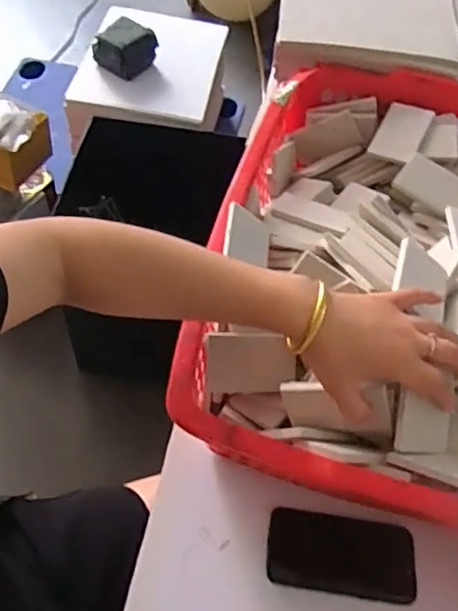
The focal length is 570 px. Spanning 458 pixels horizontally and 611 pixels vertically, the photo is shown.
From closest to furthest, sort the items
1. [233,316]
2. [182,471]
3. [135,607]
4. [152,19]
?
1. [233,316]
2. [135,607]
3. [182,471]
4. [152,19]

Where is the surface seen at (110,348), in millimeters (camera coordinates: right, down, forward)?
(-311, 112, 1469)

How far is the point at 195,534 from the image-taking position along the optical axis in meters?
0.59

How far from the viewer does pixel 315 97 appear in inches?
30.02

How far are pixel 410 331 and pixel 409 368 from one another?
0.099 feet

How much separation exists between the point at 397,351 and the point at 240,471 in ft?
0.80

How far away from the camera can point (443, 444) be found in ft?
1.64

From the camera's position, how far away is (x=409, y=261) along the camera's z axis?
561mm

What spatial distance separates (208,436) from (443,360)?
20.0 cm

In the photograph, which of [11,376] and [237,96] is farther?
[237,96]

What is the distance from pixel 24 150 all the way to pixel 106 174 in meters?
0.18

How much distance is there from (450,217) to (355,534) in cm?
35.1

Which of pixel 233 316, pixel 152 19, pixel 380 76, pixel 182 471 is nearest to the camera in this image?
pixel 233 316

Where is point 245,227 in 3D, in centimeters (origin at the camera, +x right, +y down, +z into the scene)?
(1.7, -8.2, 60.1)

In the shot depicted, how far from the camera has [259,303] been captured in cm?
45.5

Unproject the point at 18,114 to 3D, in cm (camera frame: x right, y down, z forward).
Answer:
(-43.4, -39.2, 115.1)

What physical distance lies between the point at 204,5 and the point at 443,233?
1987mm

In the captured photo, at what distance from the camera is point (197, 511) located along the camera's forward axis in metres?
0.60

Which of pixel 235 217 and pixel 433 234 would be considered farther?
pixel 433 234

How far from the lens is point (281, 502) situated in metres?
0.60

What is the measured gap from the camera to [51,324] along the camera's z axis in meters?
1.46

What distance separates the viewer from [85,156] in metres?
1.21
